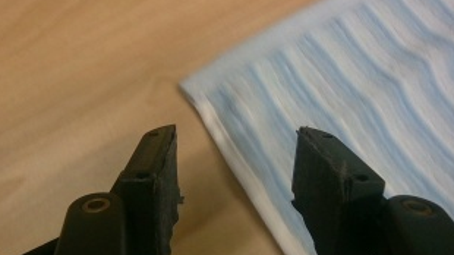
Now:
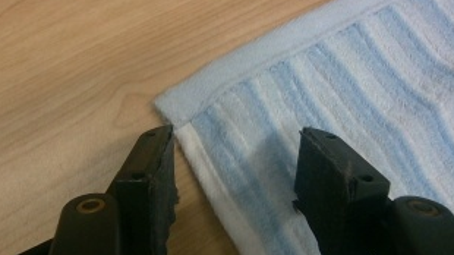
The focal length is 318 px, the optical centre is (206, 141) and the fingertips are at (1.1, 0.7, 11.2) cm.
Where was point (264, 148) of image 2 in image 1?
[266, 119]
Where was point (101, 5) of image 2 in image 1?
[135, 10]
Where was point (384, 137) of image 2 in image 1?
[359, 106]
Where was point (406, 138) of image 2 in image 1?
[376, 108]
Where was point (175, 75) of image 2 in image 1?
[195, 63]
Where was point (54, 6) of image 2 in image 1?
[99, 12]
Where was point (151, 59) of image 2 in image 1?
[176, 51]
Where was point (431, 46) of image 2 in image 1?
[397, 34]
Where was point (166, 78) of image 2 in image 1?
[188, 65]
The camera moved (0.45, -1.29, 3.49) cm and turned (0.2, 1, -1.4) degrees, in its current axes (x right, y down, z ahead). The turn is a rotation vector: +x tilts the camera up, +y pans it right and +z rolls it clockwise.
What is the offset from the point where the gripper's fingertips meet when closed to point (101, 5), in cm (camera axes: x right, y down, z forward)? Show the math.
Same point in image 1: (135, 10)
Lens distortion: small
Corrected for the turn = (135, 10) rotated by (-0.2, -1, 1.4) degrees = (132, 9)
Disparity in x = 132 - 101 = 31 px
Pixels from centre = 132 - 206 = -74 px
Depth = (focal length * move right - pixels from centre * move ahead) / disparity = (318 * 0.45 - (-74) * 3.49) / 31 = (143.1 - (-258.26)) / 31 = 401.36 / 31 = 12.9 cm
Right of the camera = (x - centre x) * depth / focal length = (101 - 206) * 12.9 / 318 = -4.3 cm
Down from the camera = (y - centre y) * depth / focal length = (5 - 141) * 12.9 / 318 = -5.5 cm
From the fingertips = (right, down, depth) - fingertips = (-4.3, -5.5, 12.9) - (1.1, 0.7, 11.2) = (-5.4, -6.2, 1.7) cm
Between the fingers? no
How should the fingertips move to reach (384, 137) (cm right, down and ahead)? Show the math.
Same point in image 1: (359, 106)
Lens distortion: small
Corrected for the turn = (359, 106) rotated by (-0.2, -1, 1.4) degrees = (353, 111)
Disparity in x = 353 - 384 = -31 px
Pixels from centre = 353 - 206 = 147 px
Depth = (focal length * move right - pixels from centre * move ahead) / disparity = (318 * 0.45 - 147 * 3.49) / (-31) = (143.1 - 513.03) / (-31) = -369.93 / (-31) = 11.9 cm
Right of the camera = (x - centre x) * depth / focal length = (384 - 206) * 11.9 / 318 = 6.7 cm
Down from the camera = (y - centre y) * depth / focal length = (137 - 141) * 11.9 / 318 = -0.1 cm
From the fingertips = (right, down, depth) - fingertips = (6.7, -0.1, 11.9) - (1.1, 0.7, 11.2) = (5.6, -0.8, 0.7) cm
Between the fingers? no
